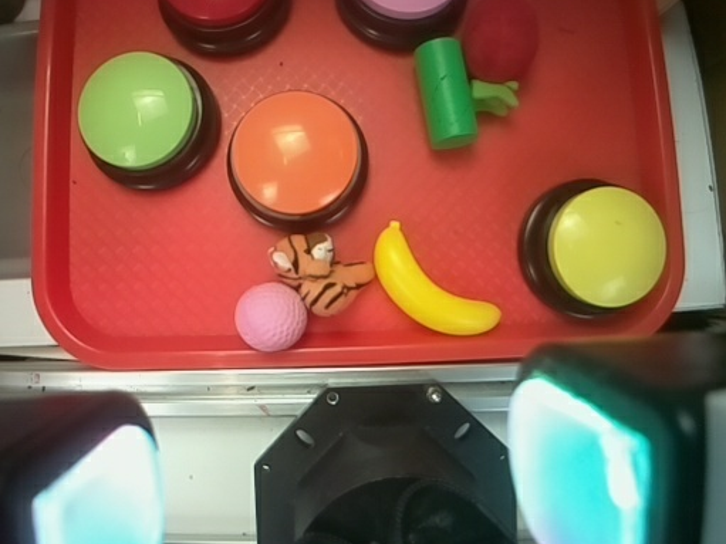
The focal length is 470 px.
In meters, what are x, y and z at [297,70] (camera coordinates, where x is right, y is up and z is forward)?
(-0.041, 0.127, 0.288)

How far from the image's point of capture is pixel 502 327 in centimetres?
28.5

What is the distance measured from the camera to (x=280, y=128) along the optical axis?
257 mm

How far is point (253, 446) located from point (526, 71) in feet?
0.912

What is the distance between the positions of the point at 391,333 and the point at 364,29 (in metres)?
0.188

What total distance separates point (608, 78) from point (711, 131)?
0.283 feet

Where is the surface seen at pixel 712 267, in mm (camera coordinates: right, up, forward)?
(233, 2, 307)

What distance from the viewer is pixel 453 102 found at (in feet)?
0.872

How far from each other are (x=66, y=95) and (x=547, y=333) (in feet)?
1.099

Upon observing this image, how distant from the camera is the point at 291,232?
0.283 meters

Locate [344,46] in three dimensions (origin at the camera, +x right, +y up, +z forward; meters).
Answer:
(-0.011, 0.144, 0.290)

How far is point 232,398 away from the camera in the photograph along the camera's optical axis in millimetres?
281

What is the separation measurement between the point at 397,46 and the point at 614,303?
199mm

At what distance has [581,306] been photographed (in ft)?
0.885

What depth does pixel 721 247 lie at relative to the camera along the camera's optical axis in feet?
1.012

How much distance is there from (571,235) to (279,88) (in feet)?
0.639

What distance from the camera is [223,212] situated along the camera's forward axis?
28.4 centimetres

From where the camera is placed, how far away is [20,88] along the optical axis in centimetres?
28.8
